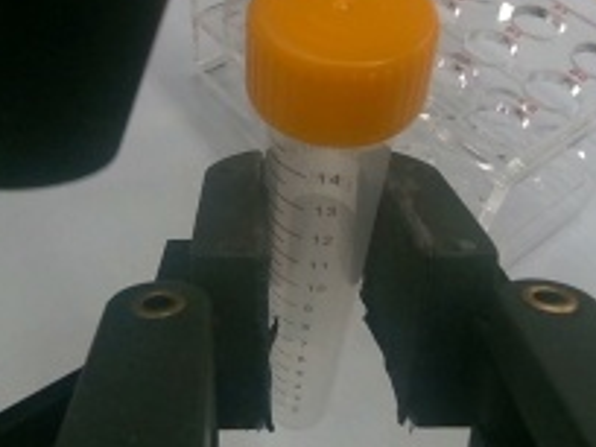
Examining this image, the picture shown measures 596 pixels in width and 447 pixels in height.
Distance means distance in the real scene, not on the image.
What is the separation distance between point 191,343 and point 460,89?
14.5 cm

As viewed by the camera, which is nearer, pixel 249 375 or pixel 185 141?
pixel 249 375

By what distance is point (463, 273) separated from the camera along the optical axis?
0.07 meters

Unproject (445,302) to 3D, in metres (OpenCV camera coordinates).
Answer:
(0.017, 0.009, 0.076)

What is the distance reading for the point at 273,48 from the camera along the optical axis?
5.9 cm

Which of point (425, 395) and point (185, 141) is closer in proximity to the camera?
point (425, 395)

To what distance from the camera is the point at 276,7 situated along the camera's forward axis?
61 millimetres

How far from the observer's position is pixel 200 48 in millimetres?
285

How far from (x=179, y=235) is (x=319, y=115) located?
6.90 inches

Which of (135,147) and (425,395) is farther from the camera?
(135,147)

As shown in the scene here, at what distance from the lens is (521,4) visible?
8.38 inches

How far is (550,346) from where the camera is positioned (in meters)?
0.07

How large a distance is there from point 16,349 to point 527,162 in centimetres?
16.1

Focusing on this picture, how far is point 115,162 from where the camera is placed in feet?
0.81

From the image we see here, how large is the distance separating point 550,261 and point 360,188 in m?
0.18

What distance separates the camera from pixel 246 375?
7.6cm

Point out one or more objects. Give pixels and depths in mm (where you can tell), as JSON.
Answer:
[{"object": "clear rack", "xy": [533, 54]}, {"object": "orange-capped tube", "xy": [319, 258], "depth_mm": 82}]

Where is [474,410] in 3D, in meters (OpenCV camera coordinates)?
(0.023, 0.024, 0.084)
